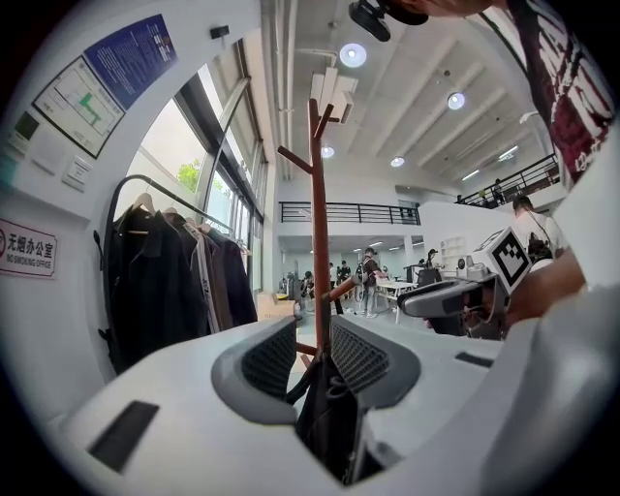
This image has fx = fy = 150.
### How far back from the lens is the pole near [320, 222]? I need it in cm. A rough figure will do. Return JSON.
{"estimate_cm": 29}

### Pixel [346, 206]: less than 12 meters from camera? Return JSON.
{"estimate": true}

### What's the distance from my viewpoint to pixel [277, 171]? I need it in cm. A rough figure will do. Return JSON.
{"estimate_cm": 436}

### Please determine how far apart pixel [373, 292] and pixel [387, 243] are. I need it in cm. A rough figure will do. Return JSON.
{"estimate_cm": 334}

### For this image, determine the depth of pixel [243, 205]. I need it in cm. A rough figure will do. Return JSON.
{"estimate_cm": 239}

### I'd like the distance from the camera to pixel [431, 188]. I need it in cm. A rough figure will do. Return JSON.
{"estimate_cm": 552}

